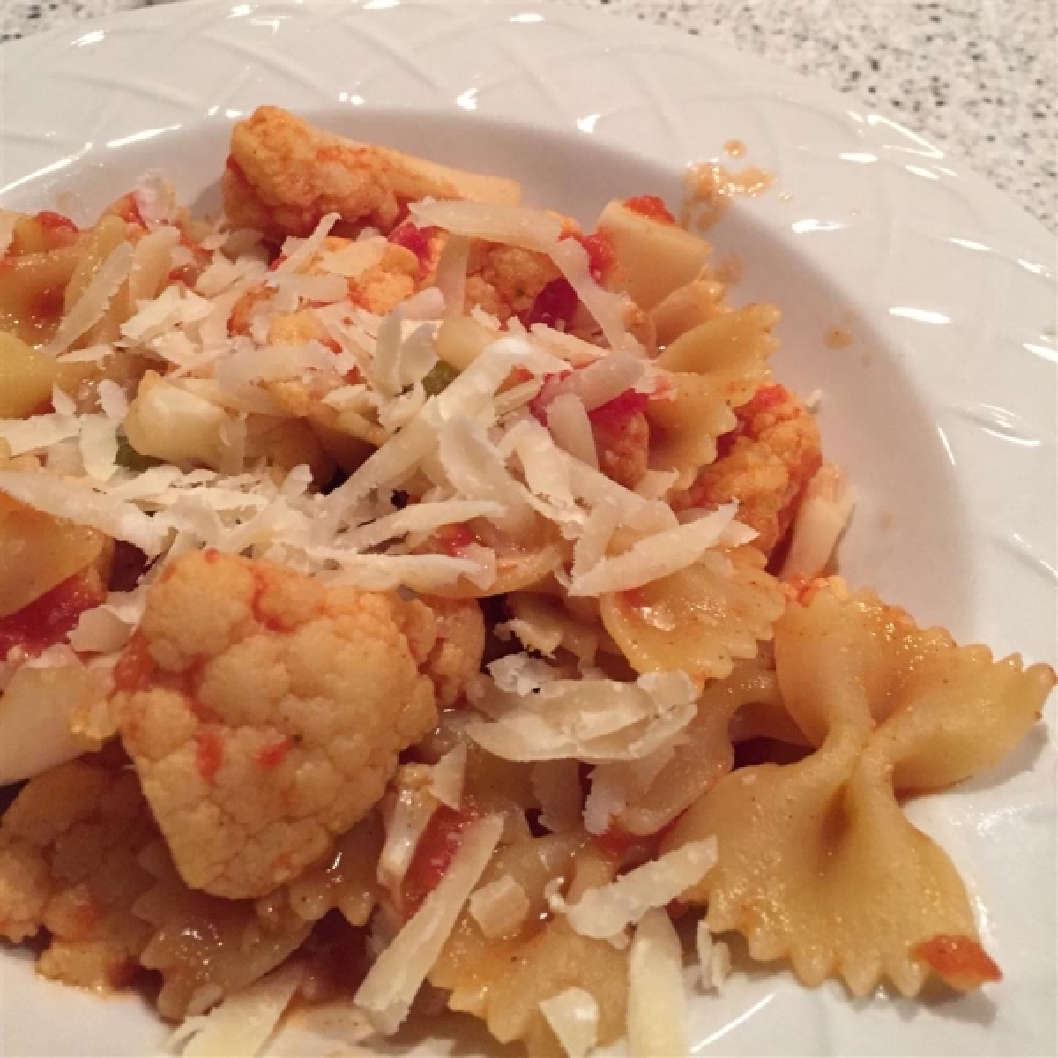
How far away from the viewer does the farfalle noodle at (845, 803) sit?
A: 10.7 cm
B: 20.8 cm
C: 40.5 cm
D: 78.9 cm
=> B
How far away from the viewer does the roasted cauliflower at (268, 715) sit?
A: 90.5 cm
B: 41.7 cm
C: 19.2 cm
D: 196.3 cm
=> C
How far away from the viewer does the shredded parmesan cheese at (640, 889) sit?
A: 19.9 cm
B: 37.9 cm
=> A
